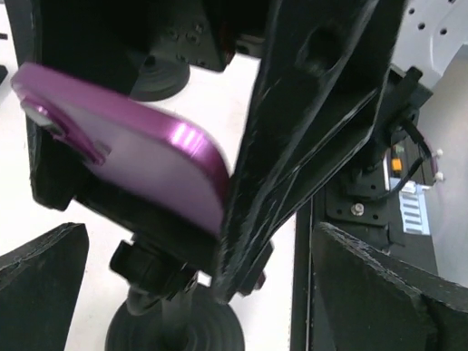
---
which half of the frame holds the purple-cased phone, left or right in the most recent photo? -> left
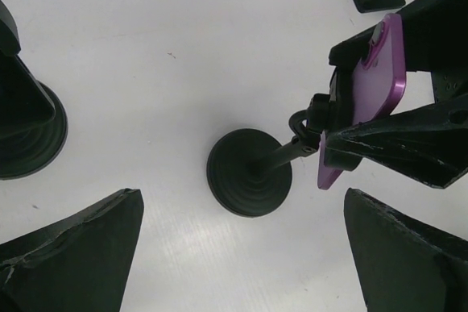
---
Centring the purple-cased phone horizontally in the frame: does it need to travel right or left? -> left
